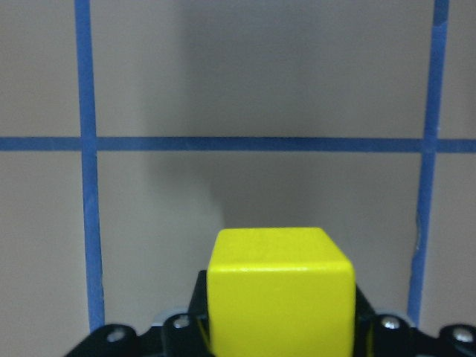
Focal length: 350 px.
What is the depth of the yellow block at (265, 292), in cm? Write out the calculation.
True size ~ 5.1 cm
Endpoints: (207, 292), (355, 292)
Size in the image = 355 - 207 = 148 px
Distance from the camera = focal length * true size / size in the image = 350 * 5.1 / 148 = 12.1 cm
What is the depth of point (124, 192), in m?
0.251
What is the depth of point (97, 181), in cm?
25.0
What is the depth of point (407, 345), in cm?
9.6
